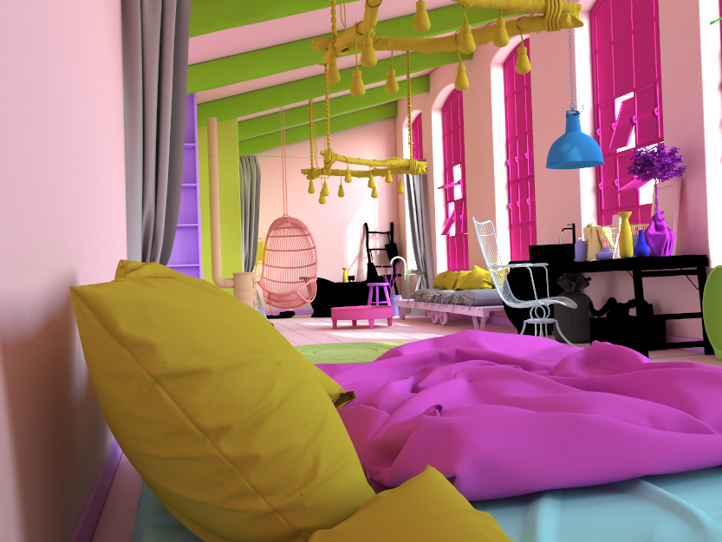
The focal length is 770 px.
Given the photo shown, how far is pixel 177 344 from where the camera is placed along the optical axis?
53.9 inches

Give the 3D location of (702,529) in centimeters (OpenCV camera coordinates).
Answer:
(71, 53, 158)

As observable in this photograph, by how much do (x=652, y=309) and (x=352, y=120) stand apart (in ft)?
30.0

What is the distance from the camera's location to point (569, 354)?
3.32 m

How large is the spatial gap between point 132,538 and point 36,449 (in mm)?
399

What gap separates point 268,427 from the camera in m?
1.45

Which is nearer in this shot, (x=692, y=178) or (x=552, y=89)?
(x=692, y=178)

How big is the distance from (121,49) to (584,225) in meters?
5.44

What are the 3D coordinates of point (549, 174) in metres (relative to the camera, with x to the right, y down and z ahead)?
(2.20, -1.12, 8.91)

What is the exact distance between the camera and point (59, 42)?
206 cm

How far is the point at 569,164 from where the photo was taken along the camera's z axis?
7.35 metres

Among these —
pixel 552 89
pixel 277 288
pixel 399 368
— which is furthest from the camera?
pixel 277 288

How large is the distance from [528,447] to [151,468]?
825mm

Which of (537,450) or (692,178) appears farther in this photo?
(692,178)

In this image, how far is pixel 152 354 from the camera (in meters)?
1.34

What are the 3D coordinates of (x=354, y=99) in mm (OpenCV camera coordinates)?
(-100, -2861, 12793)

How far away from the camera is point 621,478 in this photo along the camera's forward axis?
177 centimetres

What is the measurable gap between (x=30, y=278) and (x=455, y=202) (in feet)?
37.2

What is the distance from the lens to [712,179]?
20.6ft

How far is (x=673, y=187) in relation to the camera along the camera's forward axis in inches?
257

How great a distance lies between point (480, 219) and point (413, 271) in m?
3.34

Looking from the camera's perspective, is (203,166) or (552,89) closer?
(552,89)

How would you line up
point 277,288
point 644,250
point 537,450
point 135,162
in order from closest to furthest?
point 537,450, point 135,162, point 644,250, point 277,288
